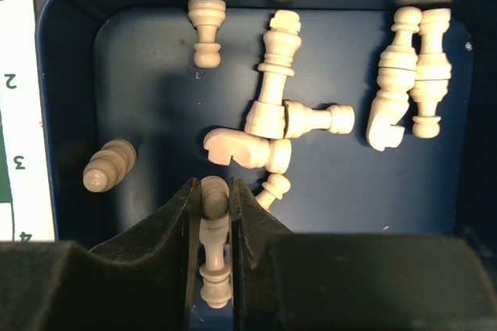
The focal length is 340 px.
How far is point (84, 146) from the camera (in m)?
0.135
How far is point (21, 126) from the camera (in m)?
0.154
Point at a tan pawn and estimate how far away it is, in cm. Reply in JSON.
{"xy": [111, 163], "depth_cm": 12.7}
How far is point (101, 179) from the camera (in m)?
0.120
